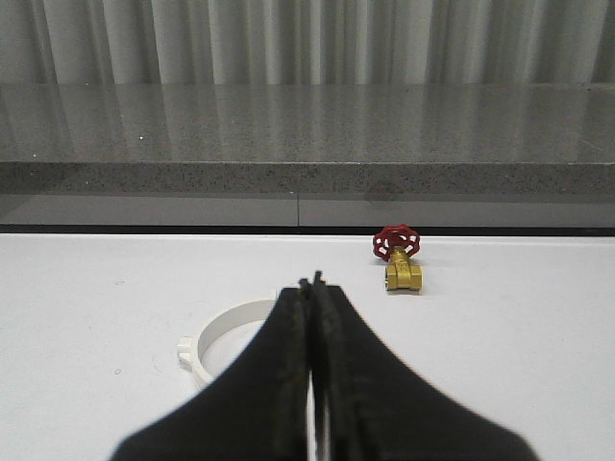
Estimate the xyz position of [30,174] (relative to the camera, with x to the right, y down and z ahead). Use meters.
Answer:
(-0.358, -0.045, 0.611)

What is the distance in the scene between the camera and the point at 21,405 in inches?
13.95

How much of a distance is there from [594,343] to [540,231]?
217mm

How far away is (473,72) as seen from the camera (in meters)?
1.06

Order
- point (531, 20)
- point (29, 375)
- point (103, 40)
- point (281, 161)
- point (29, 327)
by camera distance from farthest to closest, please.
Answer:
point (103, 40) > point (531, 20) > point (281, 161) > point (29, 327) > point (29, 375)

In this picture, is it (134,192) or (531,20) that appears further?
(531,20)

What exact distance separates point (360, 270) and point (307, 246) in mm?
85

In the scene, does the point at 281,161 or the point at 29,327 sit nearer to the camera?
the point at 29,327

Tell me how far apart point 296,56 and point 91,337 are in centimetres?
80.5

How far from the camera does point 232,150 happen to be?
638 millimetres

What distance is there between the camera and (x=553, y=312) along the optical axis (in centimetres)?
45.0

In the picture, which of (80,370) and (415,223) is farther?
(415,223)

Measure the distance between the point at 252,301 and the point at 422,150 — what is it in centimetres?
31.3

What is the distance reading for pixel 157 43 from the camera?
107.8 centimetres

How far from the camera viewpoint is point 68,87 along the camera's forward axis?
1113 millimetres

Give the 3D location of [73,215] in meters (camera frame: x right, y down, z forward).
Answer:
(-0.313, 0.009, 0.633)

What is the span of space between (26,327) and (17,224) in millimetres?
255

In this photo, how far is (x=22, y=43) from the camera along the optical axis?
1.09 m

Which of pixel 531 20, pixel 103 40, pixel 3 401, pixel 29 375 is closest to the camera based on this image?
pixel 3 401

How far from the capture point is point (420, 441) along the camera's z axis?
2.37 inches

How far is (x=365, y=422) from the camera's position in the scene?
6.5 cm

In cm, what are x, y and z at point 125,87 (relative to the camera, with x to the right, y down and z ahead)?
(-42.5, -28.2, 110.2)

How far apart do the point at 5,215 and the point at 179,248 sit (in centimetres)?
25.5
